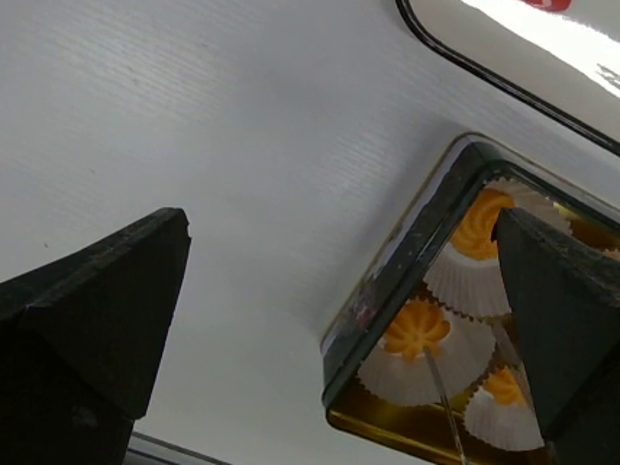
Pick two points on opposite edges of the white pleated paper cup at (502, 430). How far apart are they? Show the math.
Physical size ≈ 2.8 cm
Edge pixels: (497, 446), (513, 404)
Apparent size = sqrt((513 - 497)^2 + (446 - 404)^2) = 45 px
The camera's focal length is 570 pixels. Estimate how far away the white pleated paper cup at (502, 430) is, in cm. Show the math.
Distance from the camera = focal length * physical size / apparent size = 570 * 2.8 / 45 = 35.5 cm
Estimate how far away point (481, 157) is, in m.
0.276
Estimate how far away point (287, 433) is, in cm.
37.8
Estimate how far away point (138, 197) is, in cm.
30.5
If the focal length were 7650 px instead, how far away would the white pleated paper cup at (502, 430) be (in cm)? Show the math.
Distance from the camera = focal length * physical size / apparent size = 7650 * 2.8 / 45 = 476.0 cm
